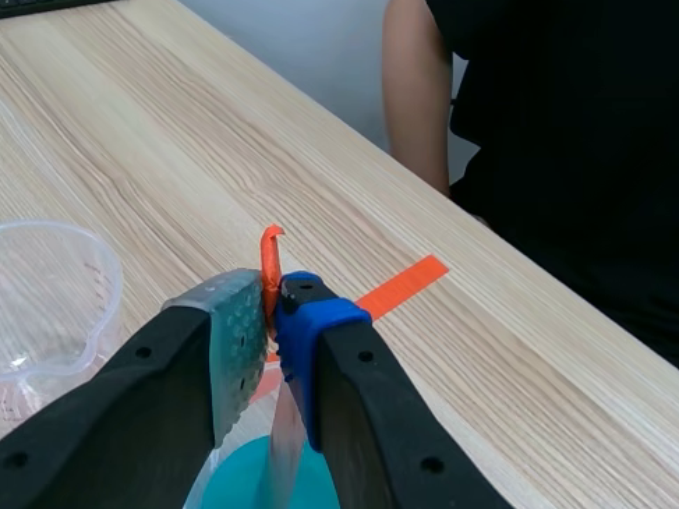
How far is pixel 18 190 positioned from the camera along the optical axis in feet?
1.301

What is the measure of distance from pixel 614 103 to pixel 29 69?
546mm

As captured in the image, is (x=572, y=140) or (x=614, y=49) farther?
(x=572, y=140)

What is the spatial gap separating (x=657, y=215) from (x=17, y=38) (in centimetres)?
64.5

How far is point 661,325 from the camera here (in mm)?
554

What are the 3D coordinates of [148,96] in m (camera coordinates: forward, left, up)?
(0.502, 0.176, 0.145)

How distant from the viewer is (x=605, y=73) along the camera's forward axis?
51.8cm

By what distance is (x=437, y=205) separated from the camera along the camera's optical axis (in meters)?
0.459

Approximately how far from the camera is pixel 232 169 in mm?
450

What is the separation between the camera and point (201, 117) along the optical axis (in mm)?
492

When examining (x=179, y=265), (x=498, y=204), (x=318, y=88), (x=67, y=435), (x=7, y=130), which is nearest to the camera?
(x=67, y=435)

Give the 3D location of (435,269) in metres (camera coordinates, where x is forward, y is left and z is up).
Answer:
(0.407, -0.071, -0.012)

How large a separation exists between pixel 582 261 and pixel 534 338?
9.18 inches

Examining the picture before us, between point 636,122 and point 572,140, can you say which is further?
point 572,140

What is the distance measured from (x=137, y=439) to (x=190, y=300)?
33 mm

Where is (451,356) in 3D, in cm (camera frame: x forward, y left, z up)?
(35.4, -7.2, -6.6)

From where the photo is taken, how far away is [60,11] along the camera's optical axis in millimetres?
586

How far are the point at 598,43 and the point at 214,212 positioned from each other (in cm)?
38.5

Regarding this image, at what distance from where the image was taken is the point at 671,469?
1.053ft

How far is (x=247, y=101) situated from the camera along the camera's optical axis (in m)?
0.522

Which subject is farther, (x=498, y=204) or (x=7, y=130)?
(x=498, y=204)

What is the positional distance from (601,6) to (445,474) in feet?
1.808

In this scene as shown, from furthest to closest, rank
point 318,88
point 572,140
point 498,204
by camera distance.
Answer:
point 318,88, point 498,204, point 572,140
